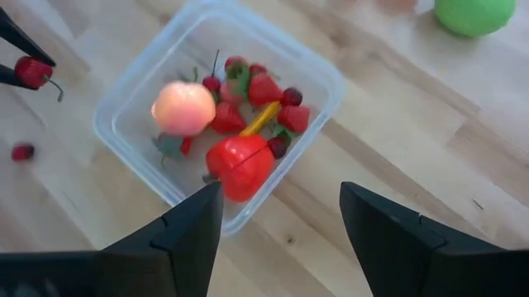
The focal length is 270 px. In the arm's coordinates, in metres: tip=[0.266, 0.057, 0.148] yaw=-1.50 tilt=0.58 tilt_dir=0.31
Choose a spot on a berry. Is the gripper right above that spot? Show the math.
Berry: pixel (265, 93)
Going straight down, the gripper lands at: (299, 198)
Gap right in the image ≈ -0.029 m
Gap up in the image ≈ 0.099 m
Image right, in the arm's axes = (cos(yaw), sin(yaw)) = (cos(-1.50), sin(-1.50)) = (0.071, -0.997)
Image up, in the arm's axes = (-sin(yaw), cos(yaw)) = (0.997, 0.071)
Move = gap right × image right + gap up × image up = -0.029 × (0.071, -0.997) + 0.099 × (0.997, 0.071) = (0.097, 0.036) m
New position = tip + move = (0.266, 0.057) + (0.097, 0.036) = (0.363, 0.093) m
Length of the move = √(0.097² + 0.036²) = 0.103 m
Lined up (within 0.02 m)? 0.103 ≥ 0.02, so no
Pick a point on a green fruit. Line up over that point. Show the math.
Green fruit: pixel (473, 17)
Going straight down, the gripper lands at: (299, 198)
Gap right in the image ≈ 0.171 m
Gap up in the image ≈ 0.171 m
Image right, in the arm's axes = (cos(yaw), sin(yaw)) = (cos(-1.50), sin(-1.50)) = (0.071, -0.997)
Image up, in the arm's axes = (-sin(yaw), cos(yaw)) = (0.997, 0.071)
Move = gap right × image right + gap up × image up = 0.171 × (0.071, -0.997) + 0.171 × (0.997, 0.071) = (0.183, -0.158) m
New position = tip + move = (0.266, 0.057) + (0.183, -0.158) = (0.449, -0.101) m
Length of the move = √(0.183² + (-0.158)²) = 0.242 m
Lined up already (within 0.02 m)? 0.242 ≥ 0.02, so no
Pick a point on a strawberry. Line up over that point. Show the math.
Strawberry: pixel (293, 115)
Going straight down, the gripper lands at: (299, 198)
Gap right in the image ≈ -0.004 m
Gap up in the image ≈ 0.079 m
Image right, in the arm's axes = (cos(yaw), sin(yaw)) = (cos(-1.50), sin(-1.50)) = (0.071, -0.997)
Image up, in the arm's axes = (-sin(yaw), cos(yaw)) = (0.997, 0.071)
Move = gap right × image right + gap up × image up = -0.004 × (0.071, -0.997) + 0.079 × (0.997, 0.071) = (0.078, 0.010) m
New position = tip + move = (0.266, 0.057) + (0.078, 0.010) = (0.344, 0.067) m
Length of the move = √(0.078² + 0.010²) = 0.079 m
Lined up already (within 0.02 m)? 0.079 ≥ 0.02, so no
